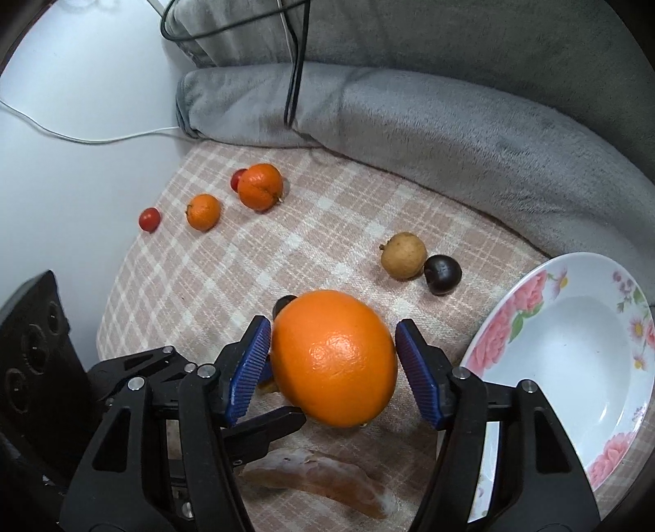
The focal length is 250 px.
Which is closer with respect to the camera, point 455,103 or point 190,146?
point 455,103

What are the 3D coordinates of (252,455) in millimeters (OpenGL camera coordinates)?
(-36, -92, -86)

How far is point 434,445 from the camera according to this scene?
0.378 ft

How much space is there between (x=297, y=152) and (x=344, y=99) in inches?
3.49

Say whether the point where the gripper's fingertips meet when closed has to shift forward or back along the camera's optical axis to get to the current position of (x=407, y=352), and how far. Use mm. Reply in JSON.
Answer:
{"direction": "back", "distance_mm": 29}

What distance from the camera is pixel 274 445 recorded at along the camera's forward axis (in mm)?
146

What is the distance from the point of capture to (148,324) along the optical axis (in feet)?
0.744

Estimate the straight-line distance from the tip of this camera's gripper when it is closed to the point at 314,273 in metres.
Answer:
0.061

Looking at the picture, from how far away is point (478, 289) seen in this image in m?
0.141

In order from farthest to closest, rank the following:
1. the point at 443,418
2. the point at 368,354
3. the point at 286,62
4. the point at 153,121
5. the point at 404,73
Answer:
the point at 153,121, the point at 286,62, the point at 404,73, the point at 368,354, the point at 443,418

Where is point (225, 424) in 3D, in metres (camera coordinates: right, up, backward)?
(-0.033, -0.053, -0.063)

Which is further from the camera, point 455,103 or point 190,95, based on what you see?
point 190,95

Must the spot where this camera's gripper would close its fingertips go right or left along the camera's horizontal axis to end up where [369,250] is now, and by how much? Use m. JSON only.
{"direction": "right", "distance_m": 0.027}

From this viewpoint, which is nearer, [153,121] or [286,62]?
[286,62]

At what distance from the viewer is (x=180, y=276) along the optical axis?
0.755 feet

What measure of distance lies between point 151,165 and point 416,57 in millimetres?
380

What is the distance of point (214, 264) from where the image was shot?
0.717 ft

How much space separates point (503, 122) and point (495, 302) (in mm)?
110

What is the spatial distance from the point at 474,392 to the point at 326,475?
110 millimetres

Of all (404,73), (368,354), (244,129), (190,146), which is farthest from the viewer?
(190,146)

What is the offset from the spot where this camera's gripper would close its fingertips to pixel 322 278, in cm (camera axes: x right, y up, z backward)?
(-0.6, 2.2, -5.0)

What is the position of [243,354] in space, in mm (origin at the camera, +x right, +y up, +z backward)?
(-34, -37, -89)

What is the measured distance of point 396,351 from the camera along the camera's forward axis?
0.119m

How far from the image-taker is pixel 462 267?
0.490 ft

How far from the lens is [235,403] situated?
6.9cm

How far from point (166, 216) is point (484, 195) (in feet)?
1.135

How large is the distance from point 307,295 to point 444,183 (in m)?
0.119
